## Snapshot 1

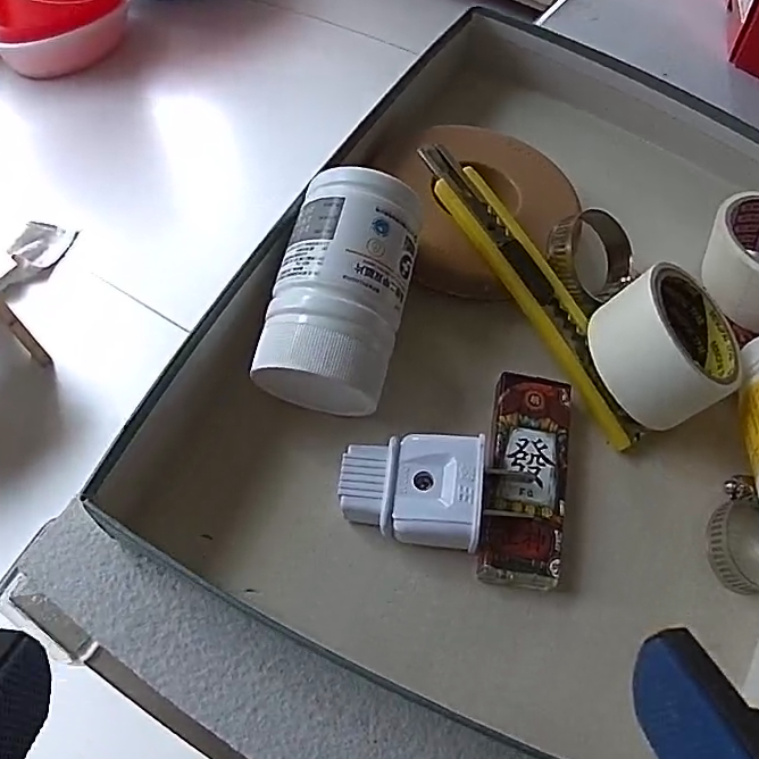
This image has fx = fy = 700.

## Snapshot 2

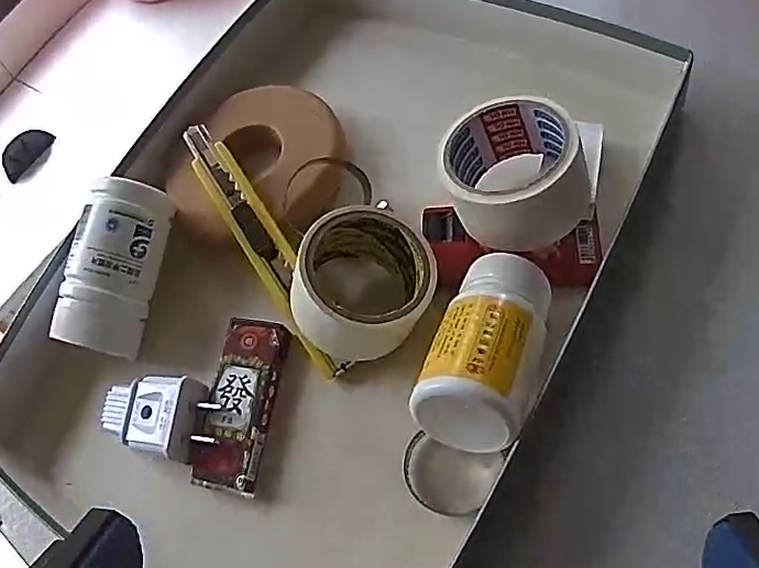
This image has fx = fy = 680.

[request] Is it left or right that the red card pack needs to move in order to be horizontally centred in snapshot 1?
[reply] left
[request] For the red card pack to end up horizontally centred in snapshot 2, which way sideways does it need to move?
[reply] right
